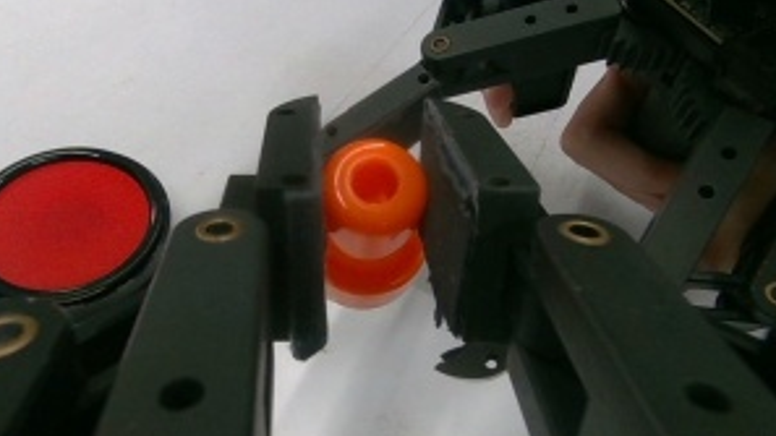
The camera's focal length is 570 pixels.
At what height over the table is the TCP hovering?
The drop is 98 millimeters.
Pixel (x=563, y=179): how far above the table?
Its height is 0 millimeters.
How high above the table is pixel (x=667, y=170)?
Its height is 63 millimeters.
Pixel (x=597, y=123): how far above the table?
Its height is 63 millimeters.
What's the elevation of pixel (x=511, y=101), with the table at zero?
It's 72 millimeters up.
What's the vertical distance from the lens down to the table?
The camera is at 177 millimeters.
